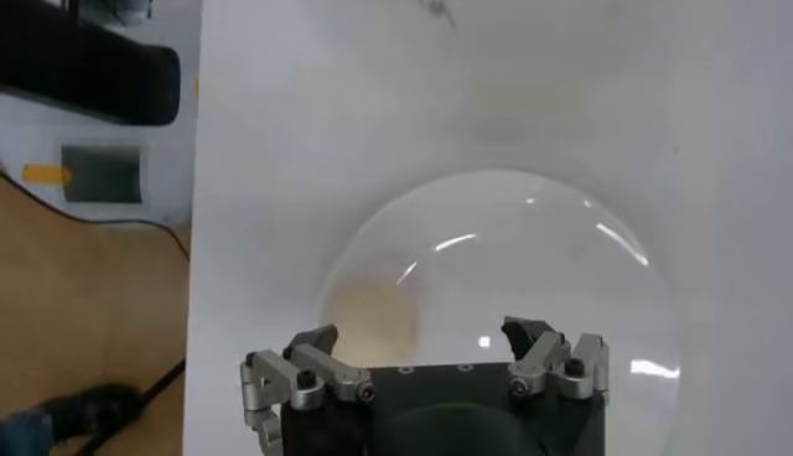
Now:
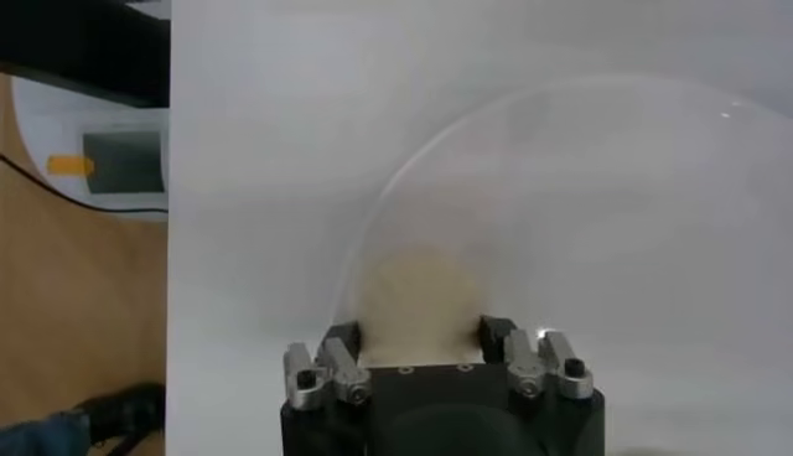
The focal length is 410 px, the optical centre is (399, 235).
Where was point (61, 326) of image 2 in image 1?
[21, 328]
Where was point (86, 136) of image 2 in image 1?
[64, 148]
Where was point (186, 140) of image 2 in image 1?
[207, 194]
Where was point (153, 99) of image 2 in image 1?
[134, 118]
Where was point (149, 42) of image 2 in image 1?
[137, 64]
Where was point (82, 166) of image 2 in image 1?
[59, 176]
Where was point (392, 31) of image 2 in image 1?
[360, 124]
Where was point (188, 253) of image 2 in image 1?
[206, 276]
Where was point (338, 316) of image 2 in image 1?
[321, 321]
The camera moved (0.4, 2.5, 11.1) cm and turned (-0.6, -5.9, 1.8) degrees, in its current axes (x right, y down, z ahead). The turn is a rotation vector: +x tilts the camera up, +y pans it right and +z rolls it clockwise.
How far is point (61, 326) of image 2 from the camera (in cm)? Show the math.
Same point in image 1: (21, 328)
Lens distortion: small
Without the rotation = (21, 328) rotated by (0.6, 5.9, -1.8) degrees = (96, 326)
Disparity in x = 96 - 61 = 35 px
Pixels from centre = 96 - 399 = -303 px
Depth = (focal length * move right - pixels from centre * move ahead) / disparity = (410 * 0.4 - (-303) * 11.1) / 35 = (164 - (-3363.3)) / 35 = 3527.3 / 35 = 100.8 cm
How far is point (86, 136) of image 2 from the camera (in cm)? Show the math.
Same point in image 1: (64, 148)
Lens distortion: small
Without the rotation = (64, 148) rotated by (0.6, 5.9, -1.8) degrees = (126, 159)
Disparity in x = 126 - 86 = 40 px
Pixels from centre = 126 - 399 = -273 px
Depth = (focal length * move right - pixels from centre * move ahead) / disparity = (410 * 0.4 - (-273) * 11.1) / 40 = (164 - (-3030.3)) / 40 = 3194.3 / 40 = 79.9 cm
